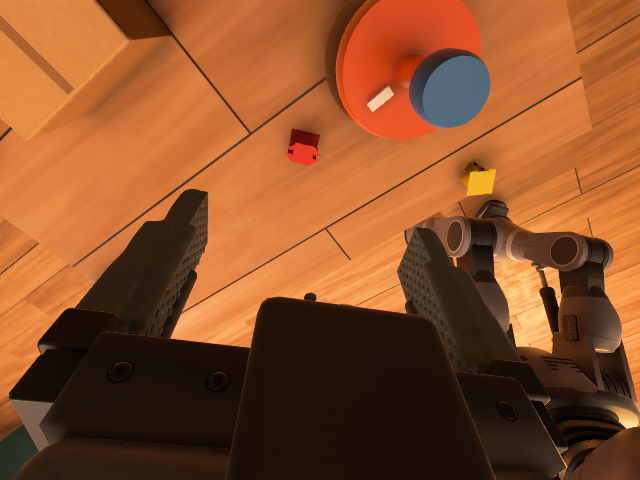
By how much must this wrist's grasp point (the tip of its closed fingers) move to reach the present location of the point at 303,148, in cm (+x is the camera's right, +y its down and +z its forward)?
(-1.2, -8.7, 16.6)

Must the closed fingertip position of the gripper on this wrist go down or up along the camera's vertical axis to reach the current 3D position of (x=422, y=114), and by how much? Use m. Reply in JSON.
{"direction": "up", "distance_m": 0.064}

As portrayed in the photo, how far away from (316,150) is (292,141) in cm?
2.7

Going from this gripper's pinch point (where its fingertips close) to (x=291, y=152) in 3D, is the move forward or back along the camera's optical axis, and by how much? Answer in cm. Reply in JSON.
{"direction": "forward", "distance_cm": 17.5}

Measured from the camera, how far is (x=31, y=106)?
24.3cm

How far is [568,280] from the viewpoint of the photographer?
2.950ft

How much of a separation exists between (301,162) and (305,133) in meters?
0.035

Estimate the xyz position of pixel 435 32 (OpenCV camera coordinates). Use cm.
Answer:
(8.0, -14.3, 22.9)

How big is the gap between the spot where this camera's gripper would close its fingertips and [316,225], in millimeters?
250

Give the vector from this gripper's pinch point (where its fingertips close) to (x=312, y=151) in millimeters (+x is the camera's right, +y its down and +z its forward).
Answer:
(-3, -84, 167)

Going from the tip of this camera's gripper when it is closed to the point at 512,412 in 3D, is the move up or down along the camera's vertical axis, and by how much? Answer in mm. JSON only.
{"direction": "down", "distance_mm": 39}

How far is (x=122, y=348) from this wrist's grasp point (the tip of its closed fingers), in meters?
0.102

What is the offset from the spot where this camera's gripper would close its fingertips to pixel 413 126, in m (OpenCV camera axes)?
(0.079, -0.088, 0.106)

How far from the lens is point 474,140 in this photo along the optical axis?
0.355 m

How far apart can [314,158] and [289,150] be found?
0.087 ft

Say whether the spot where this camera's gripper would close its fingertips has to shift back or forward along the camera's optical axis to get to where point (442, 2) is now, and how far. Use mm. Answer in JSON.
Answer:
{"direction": "forward", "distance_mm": 62}

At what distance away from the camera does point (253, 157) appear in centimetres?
35.8

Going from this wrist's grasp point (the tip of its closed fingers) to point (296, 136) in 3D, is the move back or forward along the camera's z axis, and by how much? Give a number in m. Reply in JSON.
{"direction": "forward", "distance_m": 0.184}

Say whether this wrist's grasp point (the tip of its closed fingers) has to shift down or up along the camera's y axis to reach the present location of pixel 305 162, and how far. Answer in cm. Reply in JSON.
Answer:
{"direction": "up", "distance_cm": 7.5}

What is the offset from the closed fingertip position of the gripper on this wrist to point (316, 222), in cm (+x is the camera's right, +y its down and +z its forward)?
(0.0, -1.9, 24.7)
